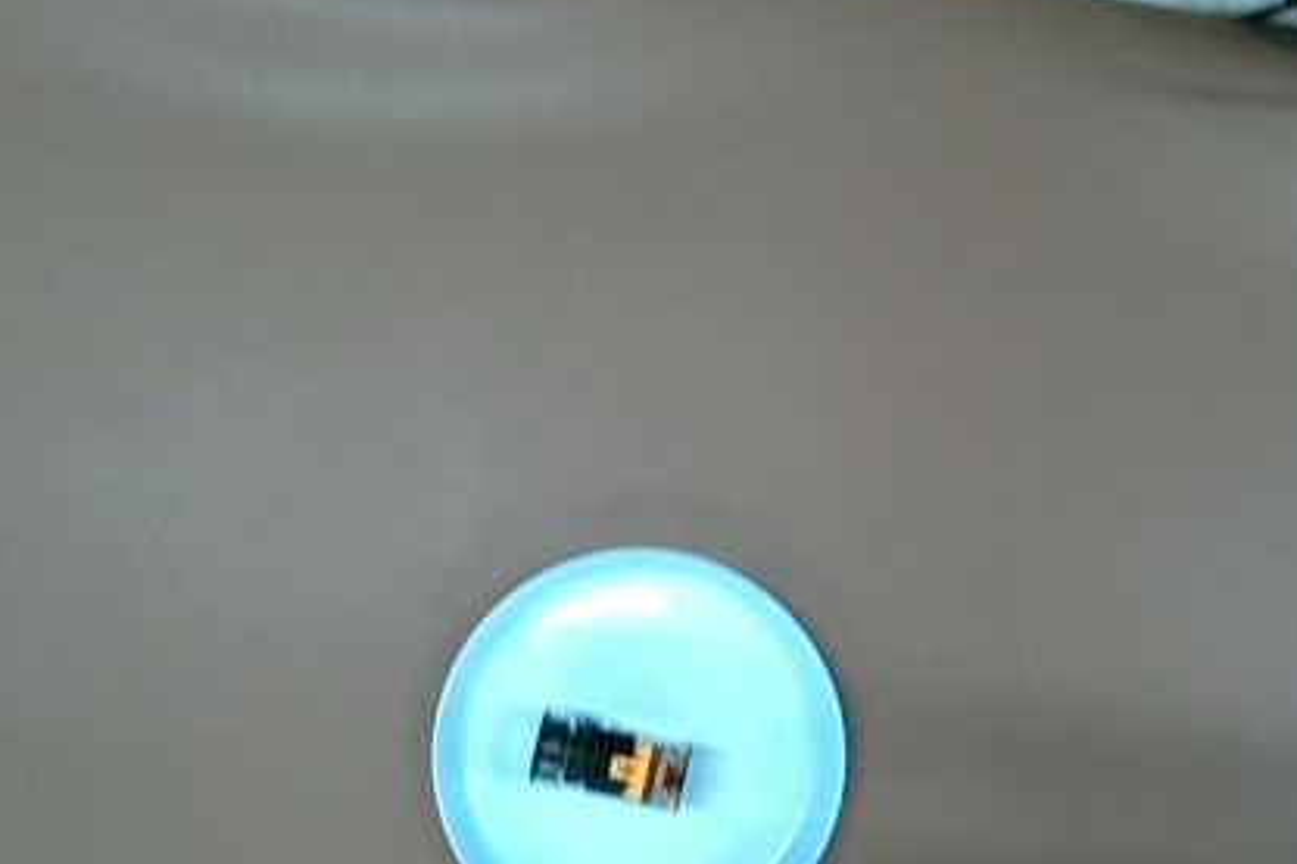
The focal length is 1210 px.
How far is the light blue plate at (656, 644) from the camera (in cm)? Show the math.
Physical size ≈ 18.5 cm
Edge pixels: (434, 757), (843, 757)
Size in pixels = 843 - 434 = 409 px
Distance = focal length × physical size / size in pixels = 1210 × 18.5 / 409 = 54.7 cm
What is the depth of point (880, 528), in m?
0.56
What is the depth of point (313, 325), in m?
0.57
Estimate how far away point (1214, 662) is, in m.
0.56
